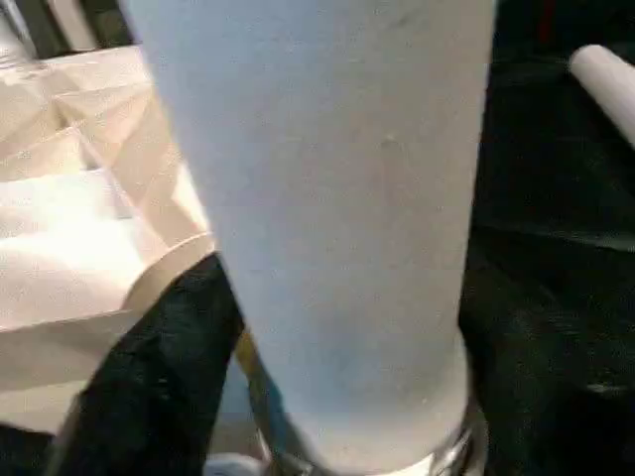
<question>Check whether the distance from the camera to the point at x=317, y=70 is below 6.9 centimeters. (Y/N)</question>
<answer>Y</answer>
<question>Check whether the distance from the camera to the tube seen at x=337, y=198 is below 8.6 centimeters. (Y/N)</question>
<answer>Y</answer>
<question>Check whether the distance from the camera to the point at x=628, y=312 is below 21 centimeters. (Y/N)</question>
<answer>Y</answer>
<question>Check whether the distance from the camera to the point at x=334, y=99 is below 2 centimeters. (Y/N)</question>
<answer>N</answer>
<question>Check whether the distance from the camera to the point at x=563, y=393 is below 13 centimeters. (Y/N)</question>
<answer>Y</answer>
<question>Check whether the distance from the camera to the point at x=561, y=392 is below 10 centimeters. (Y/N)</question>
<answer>Y</answer>
